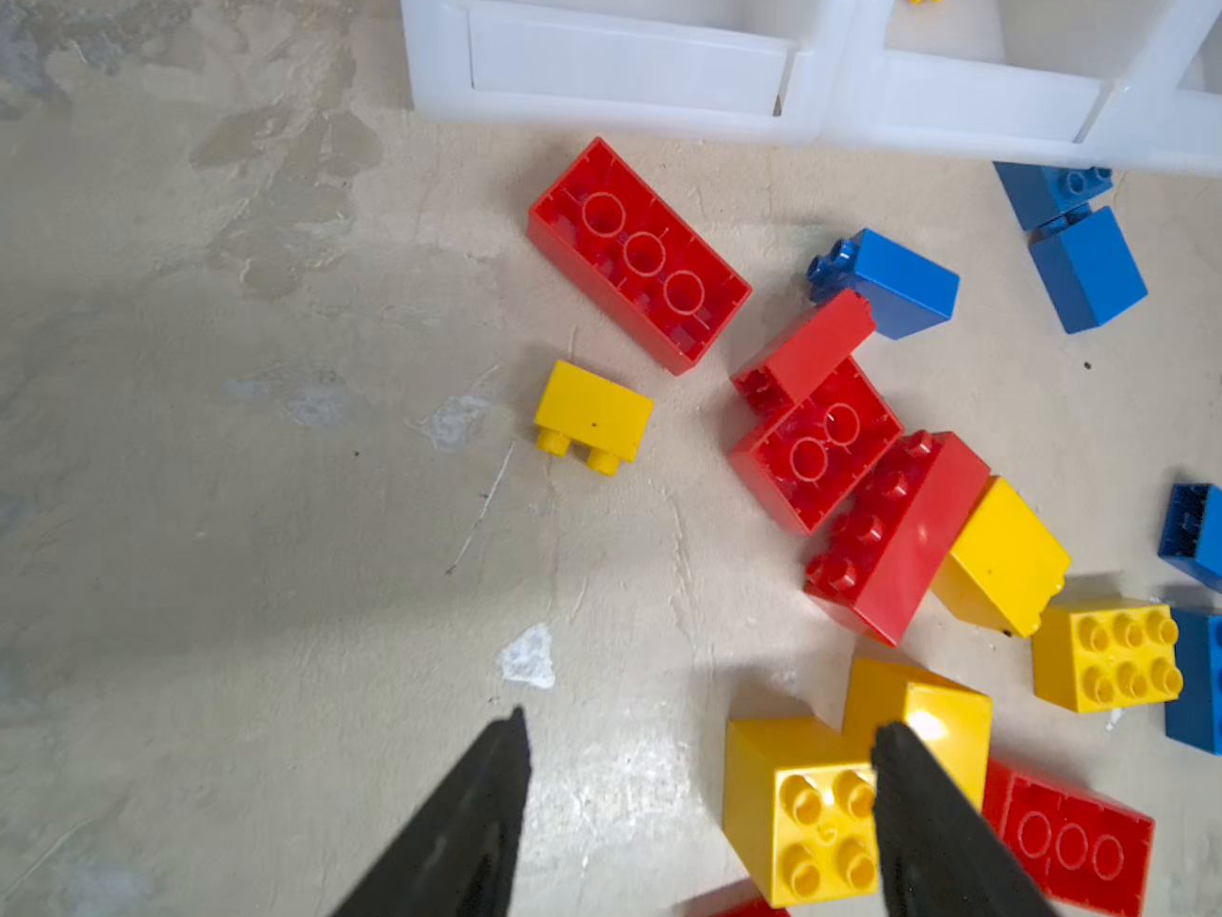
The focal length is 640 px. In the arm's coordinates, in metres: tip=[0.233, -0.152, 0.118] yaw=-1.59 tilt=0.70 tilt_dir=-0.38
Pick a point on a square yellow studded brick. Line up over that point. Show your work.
Square yellow studded brick: at (593, 411)
Where the gripper would land: (598, 645)
Gap right in the picture ≈ -0.005 m
Gap up in the picture ≈ 0.064 m
Picture right, in the arm's axes = (cos(yaw), sin(yaw)) = (cos(-1.59), sin(-1.59)) = (-0.019, -1.000)
Picture up, in the arm's axes = (-sin(yaw), cos(yaw)) = (1.000, -0.019)
Move = gap right × picture right + gap up × picture up = -0.005 × (-0.019, -1.000) + 0.064 × (1.000, -0.019) = (0.064, 0.004) m
Target = tip + move = (0.233, -0.152) + (0.064, 0.004) = (0.297, -0.148) m
Length of the move = √(0.064² + 0.004²) = 0.064 m
Lined up to begin with (within 0.02 m)? 0.064 ≥ 0.02, so no
